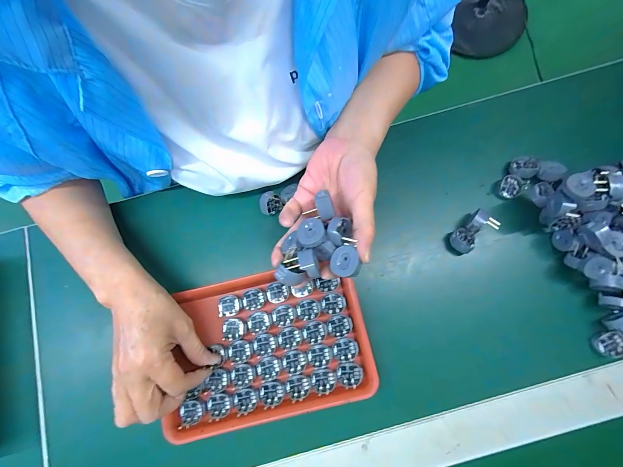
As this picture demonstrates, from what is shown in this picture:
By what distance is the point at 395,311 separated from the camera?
0.47m

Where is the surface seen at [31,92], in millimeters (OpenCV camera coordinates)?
(-198, -100, 211)

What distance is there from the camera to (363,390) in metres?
0.32

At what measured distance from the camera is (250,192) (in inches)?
15.03

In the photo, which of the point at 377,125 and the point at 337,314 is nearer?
the point at 377,125

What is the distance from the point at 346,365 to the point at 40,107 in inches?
14.15

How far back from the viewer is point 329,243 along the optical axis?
0.27m

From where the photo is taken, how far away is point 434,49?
1.080ft

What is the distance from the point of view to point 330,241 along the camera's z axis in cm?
27.3

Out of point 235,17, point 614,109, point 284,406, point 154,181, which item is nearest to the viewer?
point 235,17

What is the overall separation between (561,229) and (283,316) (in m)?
0.34

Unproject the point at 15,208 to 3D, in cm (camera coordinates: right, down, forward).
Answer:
(-141.9, -12.1, 142.3)

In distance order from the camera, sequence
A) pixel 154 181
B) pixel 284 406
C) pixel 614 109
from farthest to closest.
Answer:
pixel 614 109 → pixel 154 181 → pixel 284 406

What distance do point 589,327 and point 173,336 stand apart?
45.3 cm

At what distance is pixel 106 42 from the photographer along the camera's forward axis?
0.20 metres

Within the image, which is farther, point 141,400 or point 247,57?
point 141,400

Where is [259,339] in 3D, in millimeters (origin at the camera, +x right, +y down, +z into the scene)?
(-60, 123, 344)

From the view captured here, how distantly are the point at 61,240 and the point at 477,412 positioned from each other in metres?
0.50

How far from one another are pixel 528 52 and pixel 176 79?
1313 millimetres

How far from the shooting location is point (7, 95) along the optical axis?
20.0cm

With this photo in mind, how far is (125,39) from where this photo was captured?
203mm

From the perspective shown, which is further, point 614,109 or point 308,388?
point 614,109

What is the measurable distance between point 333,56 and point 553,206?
0.28 metres
